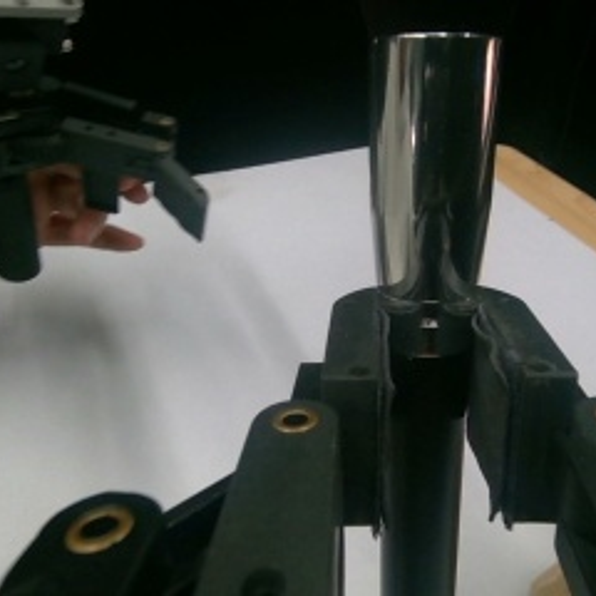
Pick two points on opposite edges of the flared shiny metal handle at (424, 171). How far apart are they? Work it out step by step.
Real span ≈ 1.9 cm
Edge pixels: (370, 169), (489, 175)
Apparent span = √((489 − 370)² + (175 − 169)²) = 119 px
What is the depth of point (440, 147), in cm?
8.1
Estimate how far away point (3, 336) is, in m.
0.345
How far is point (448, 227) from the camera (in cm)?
8.6
